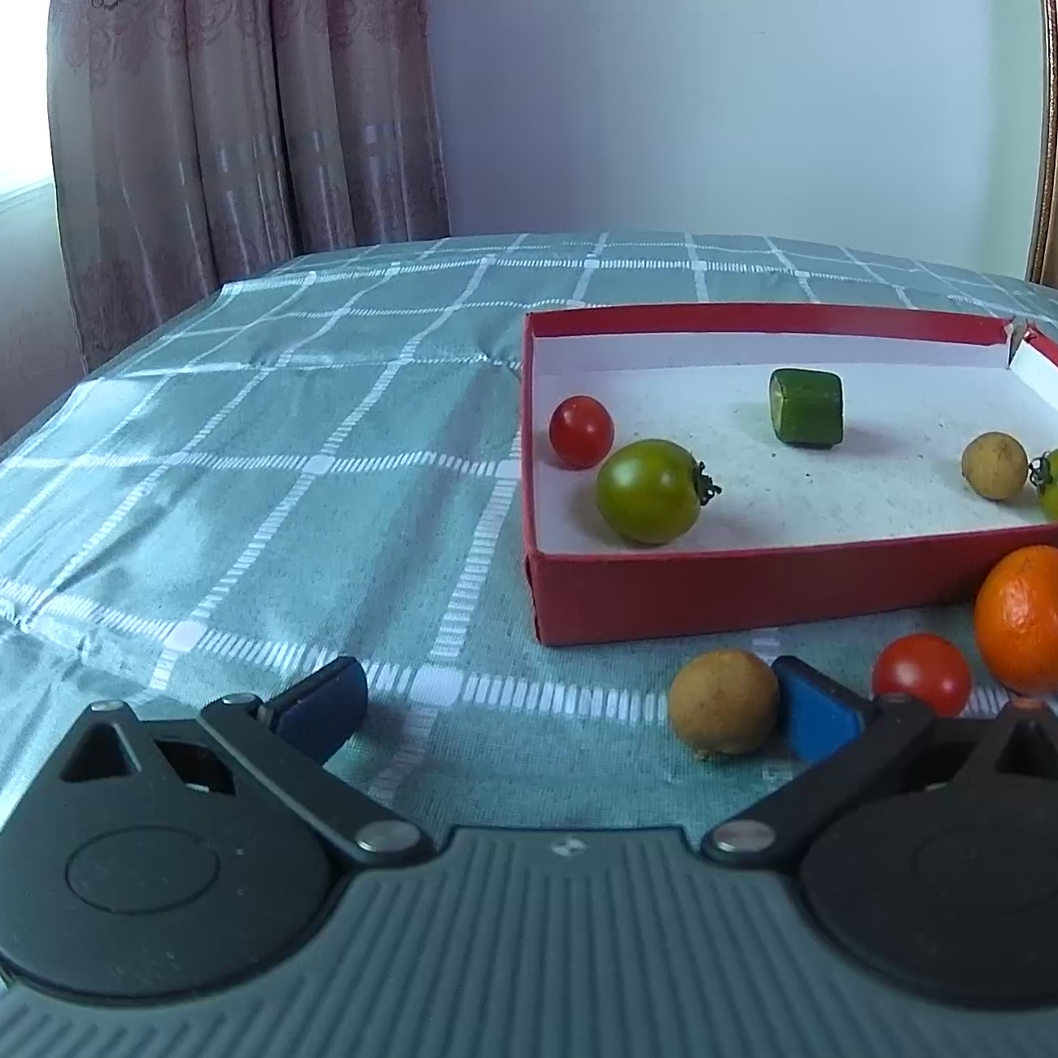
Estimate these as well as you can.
Q1. the green tomato at (654, 490) broader than 0.6 in
A1. Yes.

Q2. Work out how far the brown fruit at (727, 692) is from the camera's viewpoint.
A2. The depth is 5.0 in.

Q3. ok so the red cherry tomato at (925, 666) and the green tomato at (654, 490), which one is further away from the camera in this shot
A3. The green tomato.

